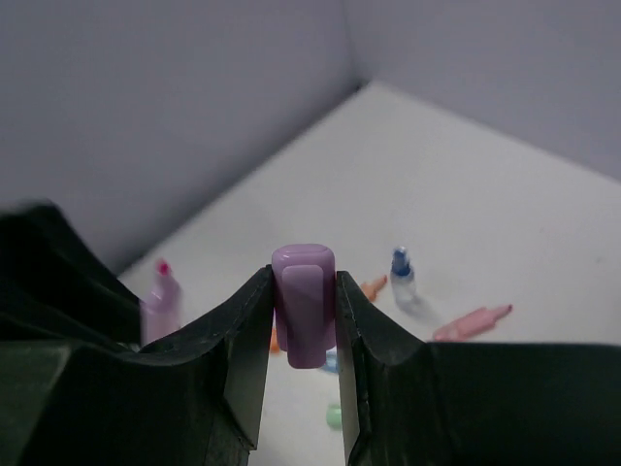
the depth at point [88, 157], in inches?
That's 23.9 in.
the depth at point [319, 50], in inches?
That's 31.8 in.
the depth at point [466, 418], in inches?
That's 1.2 in.
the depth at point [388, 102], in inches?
That's 32.5 in.
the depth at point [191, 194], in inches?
That's 30.4 in.
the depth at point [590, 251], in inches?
That's 20.8 in.
